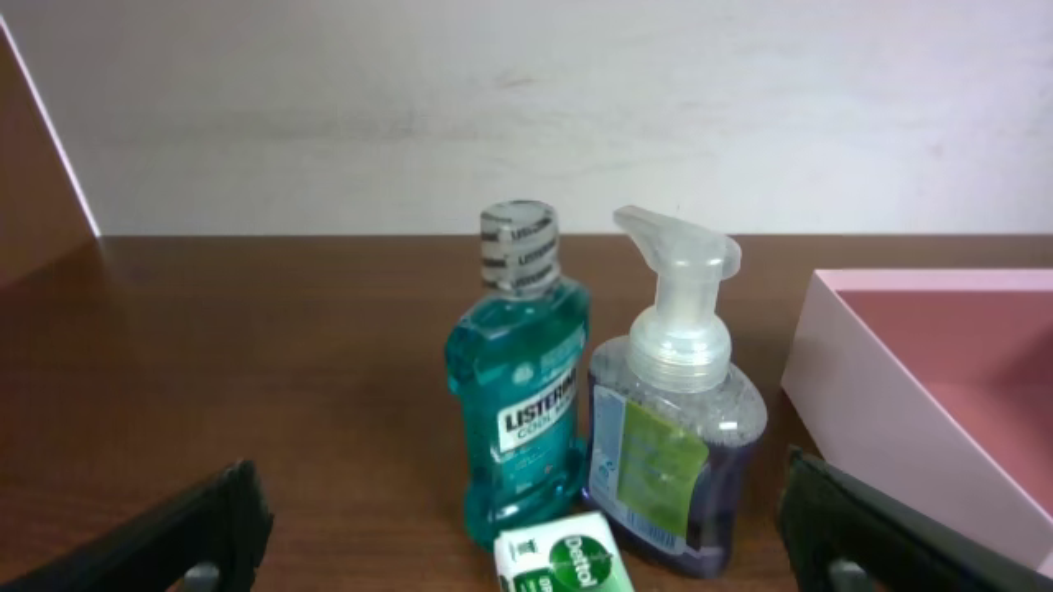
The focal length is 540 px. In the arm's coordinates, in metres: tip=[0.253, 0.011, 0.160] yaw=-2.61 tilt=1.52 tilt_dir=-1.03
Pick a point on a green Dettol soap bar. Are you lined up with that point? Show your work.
Green Dettol soap bar: pixel (556, 556)
Spot straight below the gripper: below the picture
Gap right in the picture ≈ 0.012 m
Gap up in the picture ≈ 0.085 m
Picture right, in the arm's axes = (cos(yaw), sin(yaw)) = (cos(-2.61), sin(-2.61)) = (-0.862, -0.507)
Picture up, in the arm's axes = (-sin(yaw), cos(yaw)) = (0.507, -0.862)
Move = gap right × picture right + gap up × picture up = 0.012 × (-0.862, -0.507) + 0.085 × (0.507, -0.862) = (0.033, -0.079) m
New position = tip + move = (0.253, 0.011) + (0.033, -0.079) = (0.286, -0.068) m
Length of the move = √(0.033² + (-0.079)²) = 0.086 m
Lined up (within 0.02 m)? 0.086 ≥ 0.02, so no
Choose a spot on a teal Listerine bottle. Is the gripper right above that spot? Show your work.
Teal Listerine bottle: pixel (520, 334)
Spot straight below the gripper: below the picture
Gap right in the picture ≈ -0.003 m
Gap up in the picture ≈ 0.113 m
Picture right, in the arm's axes = (cos(yaw), sin(yaw)) = (cos(-2.61), sin(-2.61)) = (-0.862, -0.507)
Picture up, in the arm's axes = (-sin(yaw), cos(yaw)) = (0.507, -0.862)
Move = gap right × picture right + gap up × picture up = -0.003 × (-0.862, -0.507) + 0.113 × (0.507, -0.862) = (0.060, -0.096) m
New position = tip + move = (0.253, 0.011) + (0.060, -0.096) = (0.313, -0.085) m
Length of the move = √(0.060² + (-0.096)²) = 0.113 m
Lined up (within 0.02 m)? 0.113 ≥ 0.02, so no
